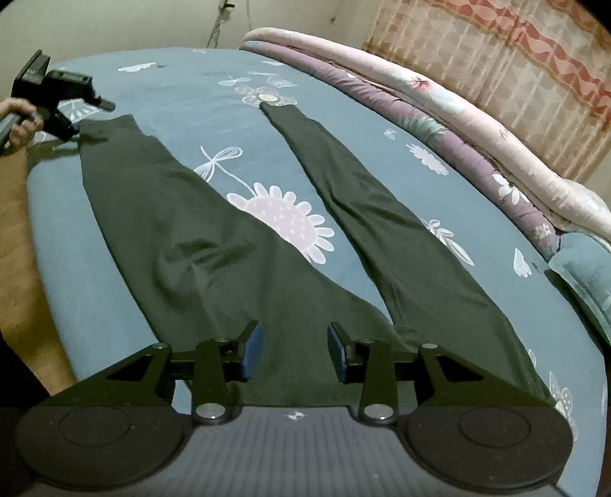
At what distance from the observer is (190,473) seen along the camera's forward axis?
0.035 meters

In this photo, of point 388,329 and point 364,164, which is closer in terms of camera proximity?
point 388,329

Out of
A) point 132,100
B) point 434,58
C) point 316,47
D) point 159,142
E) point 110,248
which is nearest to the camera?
point 110,248

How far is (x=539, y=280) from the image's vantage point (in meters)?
0.516

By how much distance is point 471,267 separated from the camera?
0.426 metres

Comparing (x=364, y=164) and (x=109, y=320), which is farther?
(x=364, y=164)

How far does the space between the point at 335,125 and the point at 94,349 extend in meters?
0.646

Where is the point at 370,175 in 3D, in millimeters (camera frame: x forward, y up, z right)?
(488, 156, 129)

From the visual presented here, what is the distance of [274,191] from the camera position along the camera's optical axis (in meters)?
0.376

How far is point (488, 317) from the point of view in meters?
0.343

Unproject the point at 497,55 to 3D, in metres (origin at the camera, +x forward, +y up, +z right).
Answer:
(1.313, 1.556, 1.497)

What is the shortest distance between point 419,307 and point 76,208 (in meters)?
0.419

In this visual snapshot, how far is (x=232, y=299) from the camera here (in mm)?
245

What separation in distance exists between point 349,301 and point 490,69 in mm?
2345

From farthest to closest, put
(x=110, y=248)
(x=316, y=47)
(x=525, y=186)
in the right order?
1. (x=316, y=47)
2. (x=525, y=186)
3. (x=110, y=248)

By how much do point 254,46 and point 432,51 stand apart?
154.3cm

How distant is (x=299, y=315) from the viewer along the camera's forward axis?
256 millimetres

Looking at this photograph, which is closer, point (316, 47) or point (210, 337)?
point (210, 337)

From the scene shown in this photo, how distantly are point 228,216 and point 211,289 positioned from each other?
98mm

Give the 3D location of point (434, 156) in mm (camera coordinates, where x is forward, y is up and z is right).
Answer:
(764, 323, 416)

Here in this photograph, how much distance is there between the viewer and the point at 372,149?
0.598 meters

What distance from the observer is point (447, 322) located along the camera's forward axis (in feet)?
1.029

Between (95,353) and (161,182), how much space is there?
0.219 metres
